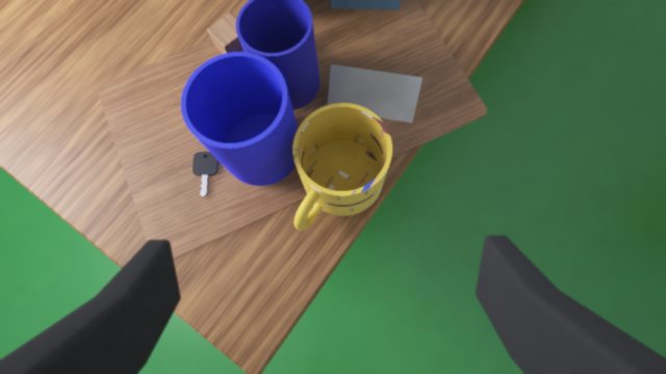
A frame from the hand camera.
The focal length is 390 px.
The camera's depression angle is 74 deg.
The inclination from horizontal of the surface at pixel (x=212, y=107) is 90 deg.
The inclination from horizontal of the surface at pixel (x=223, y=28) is 0 deg.
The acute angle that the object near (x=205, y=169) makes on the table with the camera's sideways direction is 89 deg.
